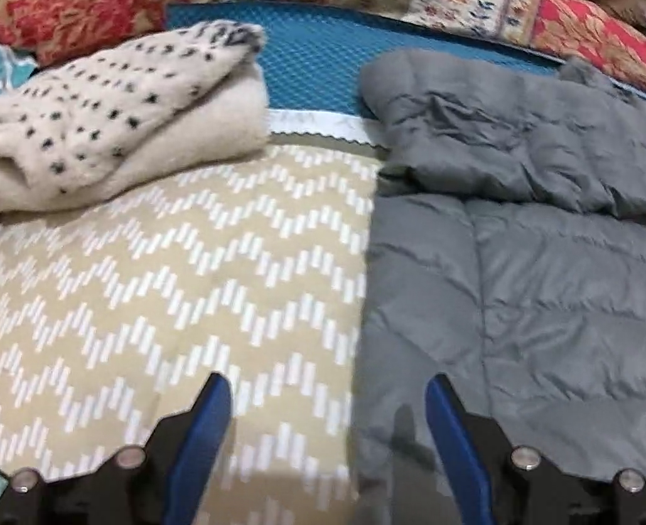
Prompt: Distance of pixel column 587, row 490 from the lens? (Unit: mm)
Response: Roughly 61 mm from the viewpoint.

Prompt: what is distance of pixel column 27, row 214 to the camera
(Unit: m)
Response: I'd estimate 0.247 m.

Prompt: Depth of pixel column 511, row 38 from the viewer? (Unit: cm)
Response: It's about 43.8 cm away.

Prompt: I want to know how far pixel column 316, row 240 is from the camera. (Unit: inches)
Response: The depth is 8.9 in.

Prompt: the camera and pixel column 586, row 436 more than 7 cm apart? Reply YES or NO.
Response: YES

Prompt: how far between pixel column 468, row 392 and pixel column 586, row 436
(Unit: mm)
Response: Straight line: 62 mm.

